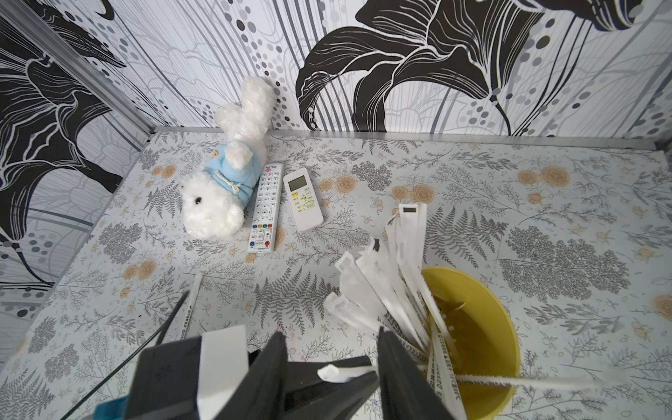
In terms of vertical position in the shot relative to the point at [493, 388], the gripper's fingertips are further up.
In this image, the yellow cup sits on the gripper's right.
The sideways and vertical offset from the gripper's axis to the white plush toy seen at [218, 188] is 207 millimetres to the left and 67 millimetres down.
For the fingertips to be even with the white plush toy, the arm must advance 325 millimetres.
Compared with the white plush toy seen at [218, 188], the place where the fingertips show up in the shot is lower.
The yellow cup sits 235 millimetres from the camera.
